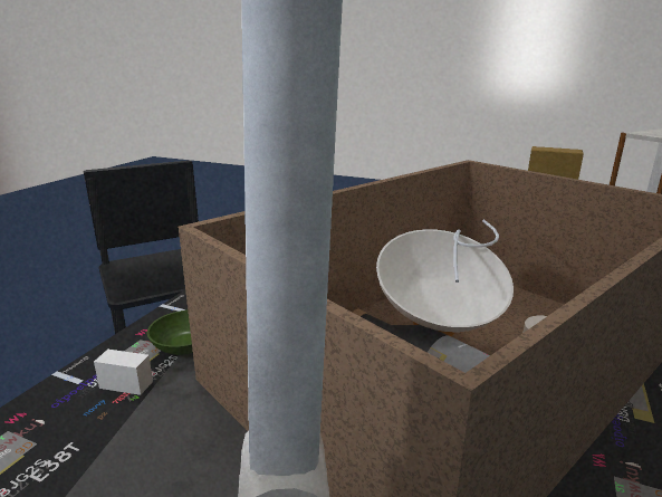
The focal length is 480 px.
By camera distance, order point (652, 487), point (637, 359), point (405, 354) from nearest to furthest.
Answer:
point (405, 354)
point (652, 487)
point (637, 359)

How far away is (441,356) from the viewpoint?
58.6 centimetres

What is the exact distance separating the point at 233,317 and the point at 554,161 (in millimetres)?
2326

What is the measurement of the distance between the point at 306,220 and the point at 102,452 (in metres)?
0.453

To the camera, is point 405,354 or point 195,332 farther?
point 195,332

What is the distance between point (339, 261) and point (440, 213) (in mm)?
257

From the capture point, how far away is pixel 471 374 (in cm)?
31.0

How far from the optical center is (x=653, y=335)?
0.610 meters

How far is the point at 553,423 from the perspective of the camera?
429 millimetres

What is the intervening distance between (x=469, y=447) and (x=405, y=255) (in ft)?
1.391

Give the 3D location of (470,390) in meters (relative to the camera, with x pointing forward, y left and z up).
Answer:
(0.295, -0.085, -0.086)

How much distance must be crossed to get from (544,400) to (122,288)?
1681 mm

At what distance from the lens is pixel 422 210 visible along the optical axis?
34.21 inches

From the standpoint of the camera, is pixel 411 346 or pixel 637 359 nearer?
pixel 411 346

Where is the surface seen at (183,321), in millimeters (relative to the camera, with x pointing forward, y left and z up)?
(762, 234, -115)

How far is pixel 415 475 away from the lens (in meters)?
0.354

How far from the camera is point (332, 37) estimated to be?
209 millimetres

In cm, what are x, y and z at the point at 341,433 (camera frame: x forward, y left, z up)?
(41.5, -0.9, -15.9)

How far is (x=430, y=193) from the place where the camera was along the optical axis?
0.870m

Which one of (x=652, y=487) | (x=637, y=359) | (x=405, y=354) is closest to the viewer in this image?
(x=405, y=354)

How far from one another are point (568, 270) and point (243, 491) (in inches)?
28.37

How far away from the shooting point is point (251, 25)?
204 millimetres

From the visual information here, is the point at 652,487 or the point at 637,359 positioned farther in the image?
the point at 637,359
